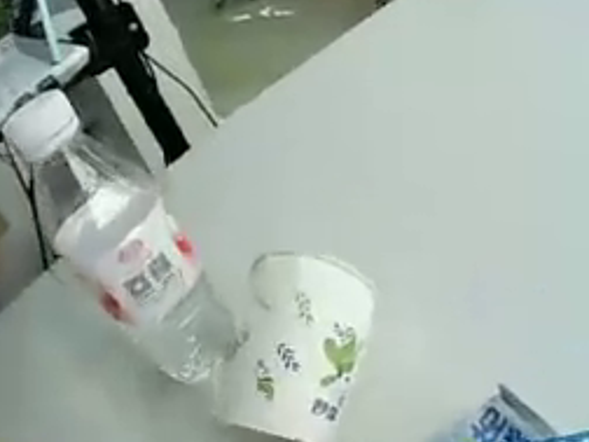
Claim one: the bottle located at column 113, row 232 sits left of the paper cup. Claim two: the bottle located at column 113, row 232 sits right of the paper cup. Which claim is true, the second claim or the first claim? the first claim
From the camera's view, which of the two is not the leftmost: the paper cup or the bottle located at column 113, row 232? the paper cup
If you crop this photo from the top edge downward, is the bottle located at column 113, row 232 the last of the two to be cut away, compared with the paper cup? no
